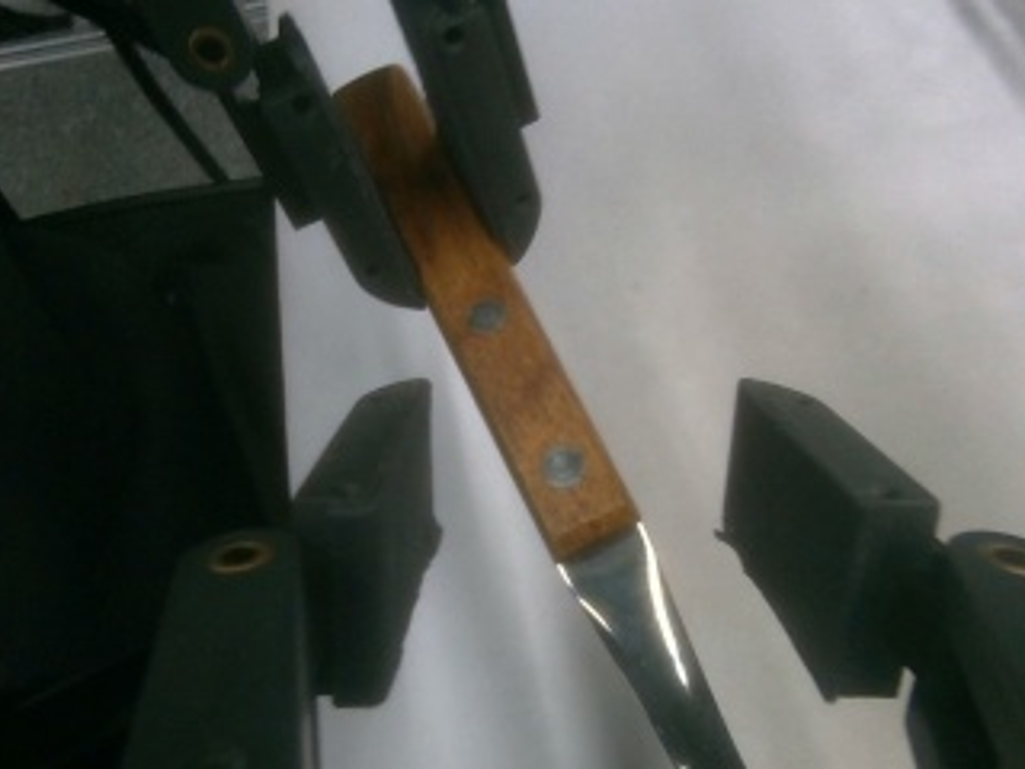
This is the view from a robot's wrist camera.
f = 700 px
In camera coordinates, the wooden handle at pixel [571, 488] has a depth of 9.1 centimeters.
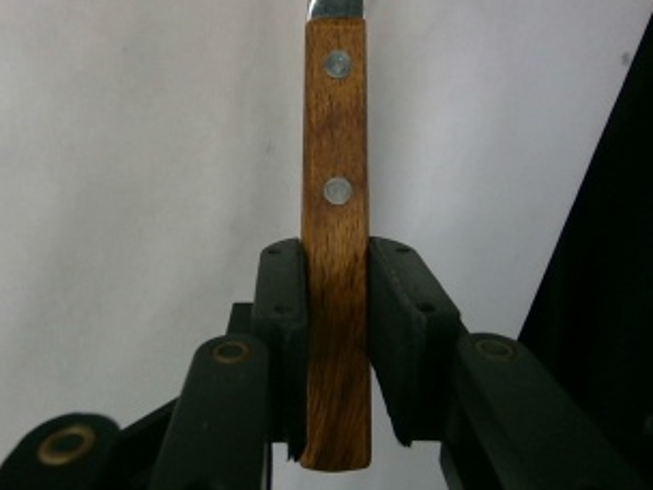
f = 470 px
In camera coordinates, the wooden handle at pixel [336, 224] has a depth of 8.6 centimeters.
